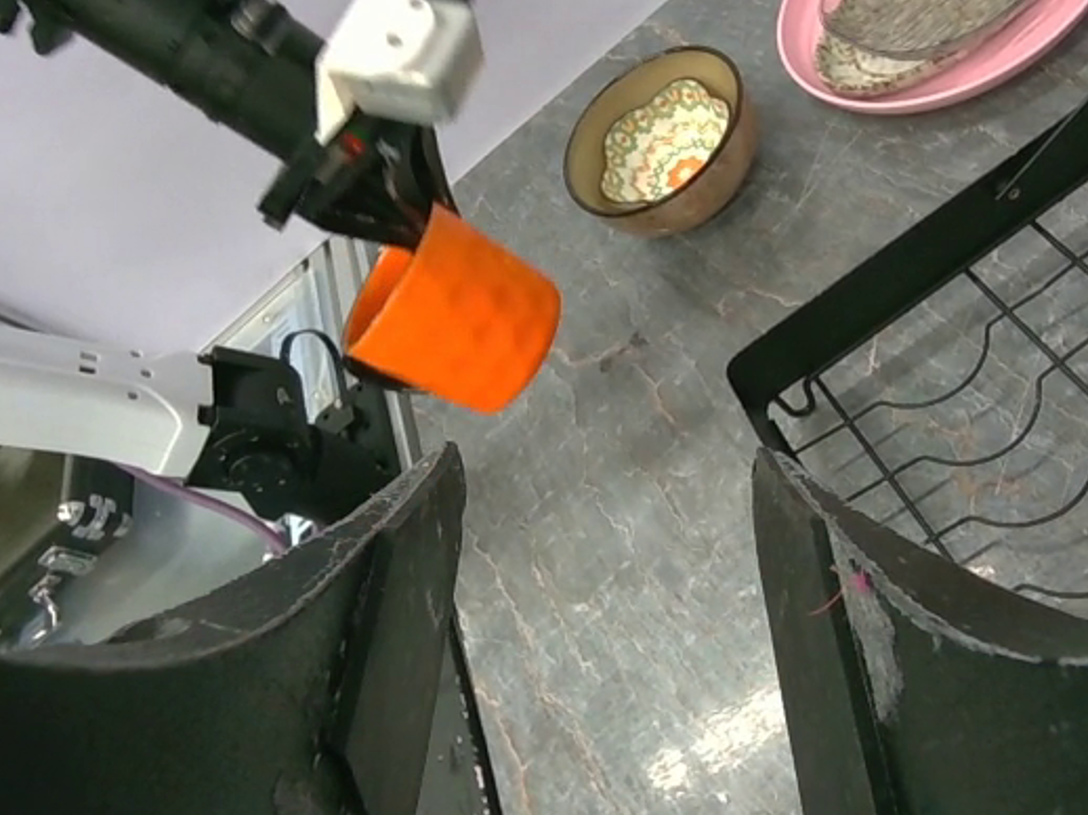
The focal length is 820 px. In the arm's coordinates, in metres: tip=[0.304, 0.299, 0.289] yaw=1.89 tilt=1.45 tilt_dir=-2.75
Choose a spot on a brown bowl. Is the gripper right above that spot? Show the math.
Brown bowl: pixel (717, 183)
Going straight down, the gripper lands at: (942, 700)
Gap right in the image ~ -0.059 m
Gap up in the image ~ 0.289 m
Image right, in the arm's axes = (cos(yaw), sin(yaw)) = (cos(1.89), sin(1.89)) = (-0.314, 0.949)
Image up, in the arm's axes = (-sin(yaw), cos(yaw)) = (-0.949, -0.314)
Move = gap right * image right + gap up * image up = -0.059 * (-0.314, 0.949) + 0.289 * (-0.949, -0.314) = (-0.256, -0.147) m
New position = tip + move = (0.304, 0.299) + (-0.256, -0.147) = (0.048, 0.152) m
Distance to move = sqrt((-0.256)**2 + (-0.147)**2) = 0.295 m
Lined up (within 0.02 m)? 0.295 >= 0.02, so no
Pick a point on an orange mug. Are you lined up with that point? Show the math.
Orange mug: pixel (456, 320)
Going straight down, the gripper lands at: (942, 700)
Gap right in the image ~ -0.158 m
Gap up in the image ~ 0.164 m
Image right, in the arm's axes = (cos(yaw), sin(yaw)) = (cos(1.89), sin(1.89)) = (-0.314, 0.949)
Image up, in the arm's axes = (-sin(yaw), cos(yaw)) = (-0.949, -0.314)
Move = gap right * image right + gap up * image up = -0.158 * (-0.314, 0.949) + 0.164 * (-0.949, -0.314) = (-0.106, -0.201) m
New position = tip + move = (0.304, 0.299) + (-0.106, -0.201) = (0.198, 0.098) m
Distance to move = sqrt((-0.106)**2 + (-0.201)**2) = 0.227 m
Lined up (within 0.02 m)? 0.227 >= 0.02, so no
